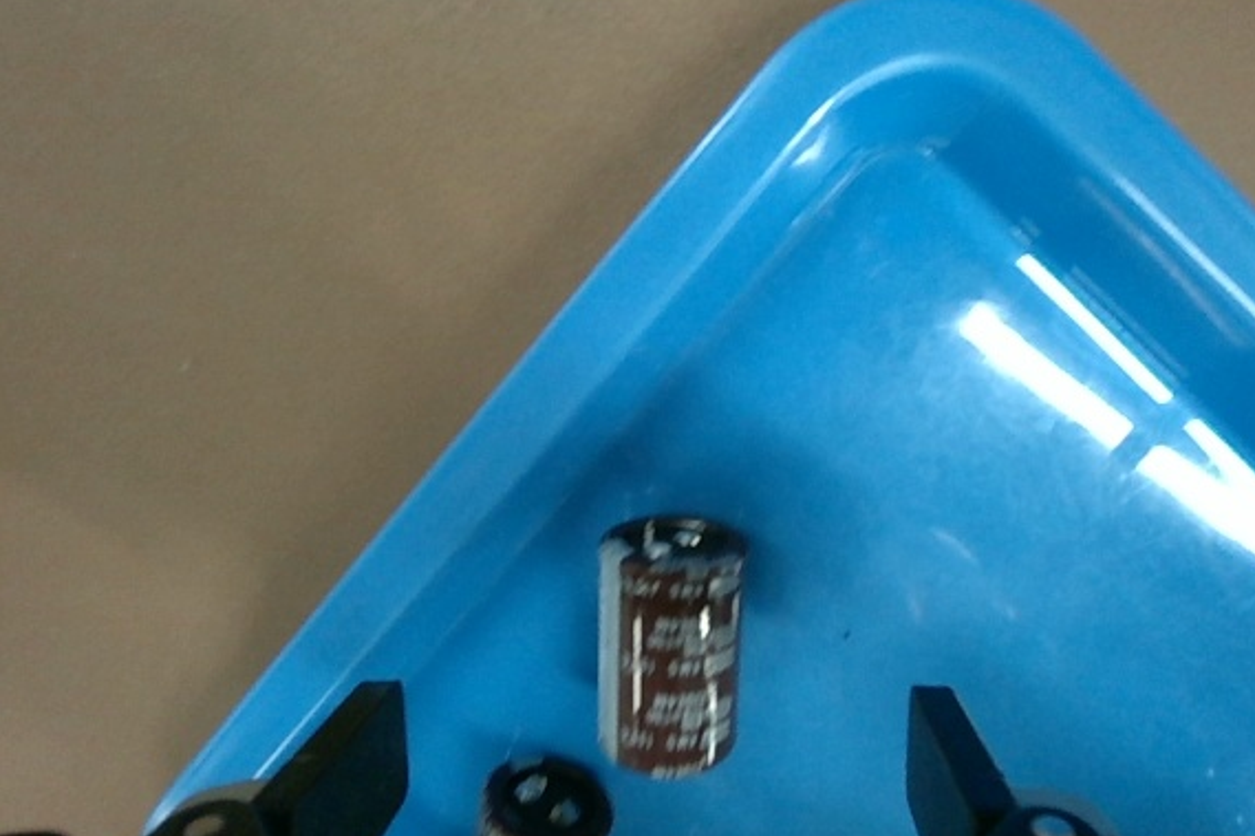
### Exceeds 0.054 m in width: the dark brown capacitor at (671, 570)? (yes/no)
no

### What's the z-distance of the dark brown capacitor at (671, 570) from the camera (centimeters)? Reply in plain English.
From the viewpoint of this photo, the dark brown capacitor at (671, 570) is 16.2 cm away.

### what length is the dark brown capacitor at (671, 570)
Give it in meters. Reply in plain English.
Measured along its longest side, the dark brown capacitor at (671, 570) is about 0.051 m.

